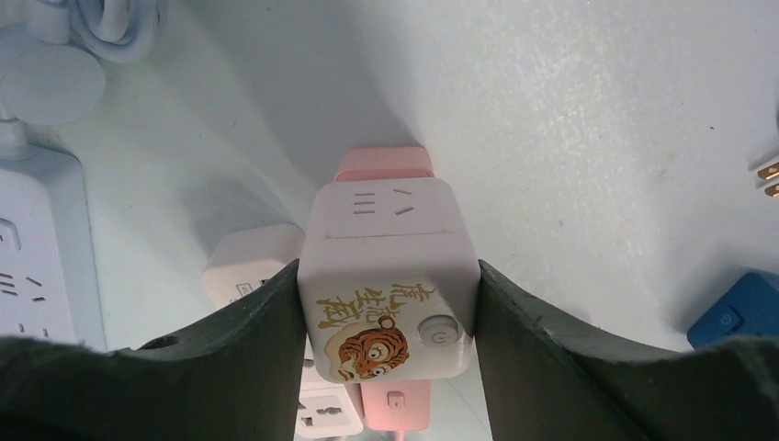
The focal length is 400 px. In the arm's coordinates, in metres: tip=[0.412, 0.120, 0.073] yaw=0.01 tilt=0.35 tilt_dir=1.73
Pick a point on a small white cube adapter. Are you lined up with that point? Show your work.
Small white cube adapter: pixel (388, 273)
Where the gripper would land: (390, 267)
Offset right in the picture: about 0.001 m
Offset up in the picture: about 0.019 m
Picture right, in the arm's axes = (cos(yaw), sin(yaw)) = (cos(0.01), sin(0.01)) = (1.000, 0.010)
Picture up, in the arm's axes = (-sin(yaw), cos(yaw)) = (-0.010, 1.000)
Move = offset right * picture right + offset up * picture up = 0.001 * (1.000, 0.010) + 0.019 * (-0.010, 1.000) = (0.001, 0.019) m
New position = tip + move = (0.412, 0.120) + (0.001, 0.019) = (0.413, 0.139) m
Distance to move = sqrt(0.001^2 + 0.019^2) = 0.019 m
Lined up (within 0.02 m)? 0.019 < 0.02, so yes
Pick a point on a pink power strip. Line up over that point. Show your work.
Pink power strip: pixel (396, 400)
Where the gripper would land: (390, 267)
Offset right in the picture: about 0.002 m
Offset up in the picture: about -0.135 m
Picture right, in the arm's axes = (cos(yaw), sin(yaw)) = (cos(0.01), sin(0.01)) = (1.000, 0.010)
Picture up, in the arm's axes = (-sin(yaw), cos(yaw)) = (-0.010, 1.000)
Move = offset right * picture right + offset up * picture up = 0.002 * (1.000, 0.010) + (-0.135) * (-0.010, 1.000) = (0.003, -0.135) m
New position = tip + move = (0.412, 0.120) + (0.003, -0.135) = (0.415, -0.015) m
Distance to move = sqrt(0.003^2 + (-0.135)^2) = 0.135 m
Lined up already (within 0.02 m)? 0.135 >= 0.02, so no
